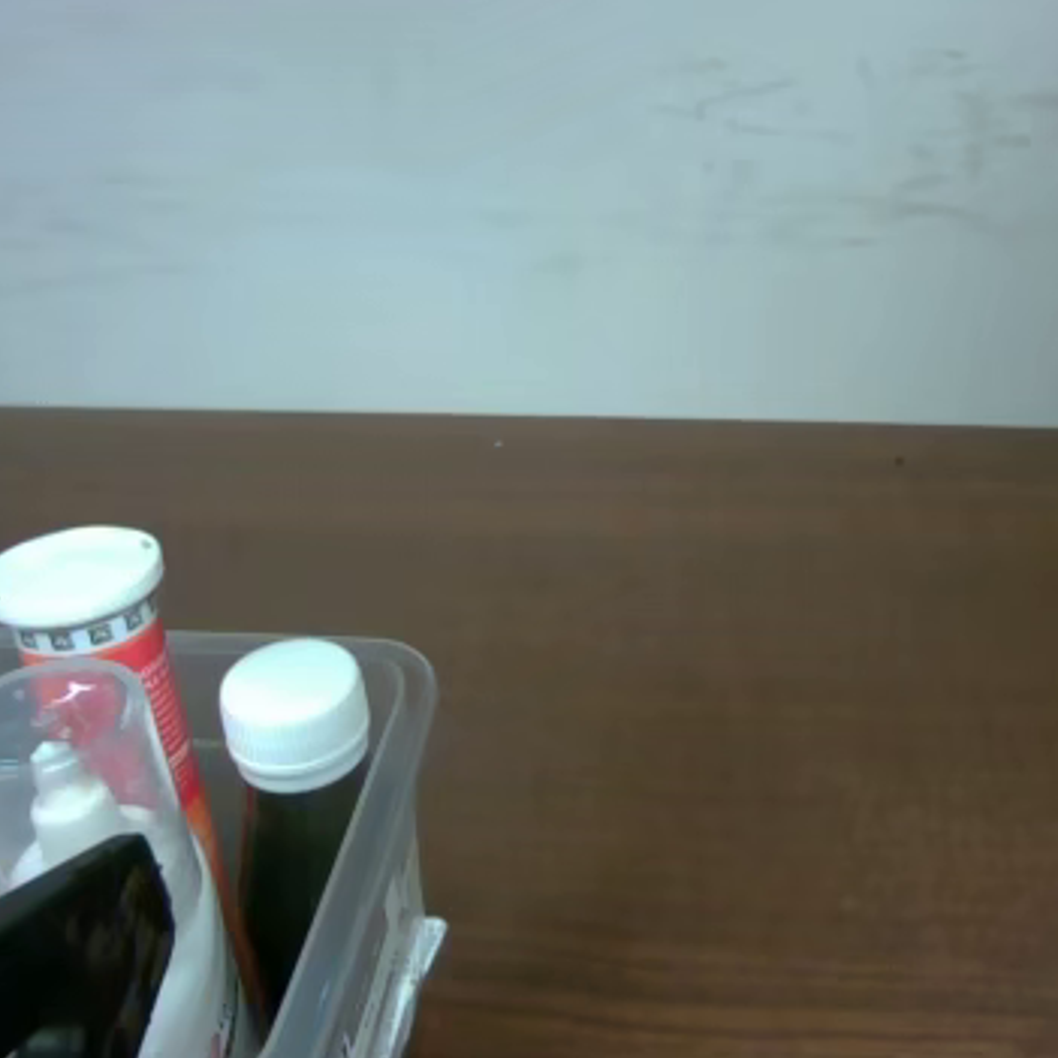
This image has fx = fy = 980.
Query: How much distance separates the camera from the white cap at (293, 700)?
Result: 21 cm
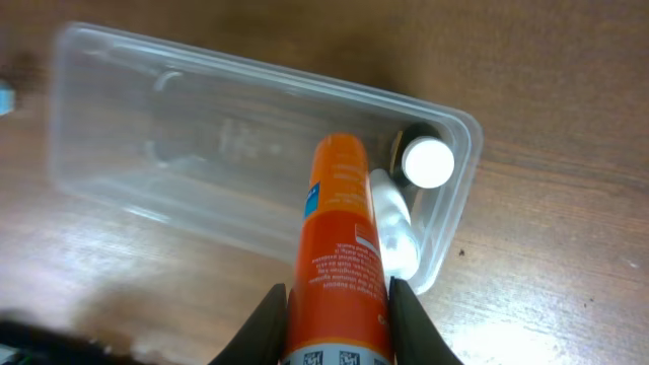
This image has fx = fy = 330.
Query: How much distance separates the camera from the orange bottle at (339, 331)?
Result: 7 cm
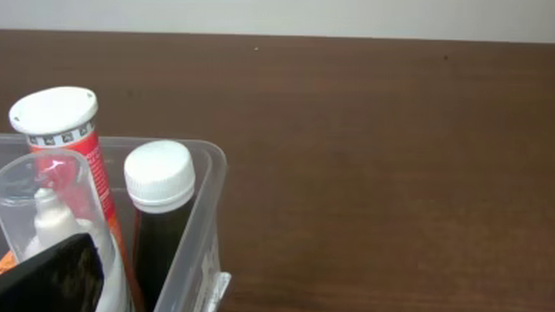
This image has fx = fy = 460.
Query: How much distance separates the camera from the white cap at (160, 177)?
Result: 20 cm
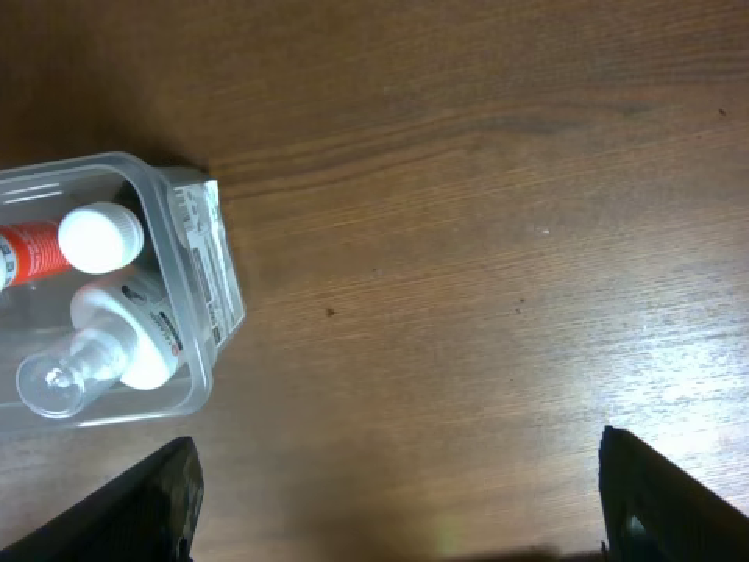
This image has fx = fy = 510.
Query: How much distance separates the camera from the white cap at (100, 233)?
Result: 22 cm
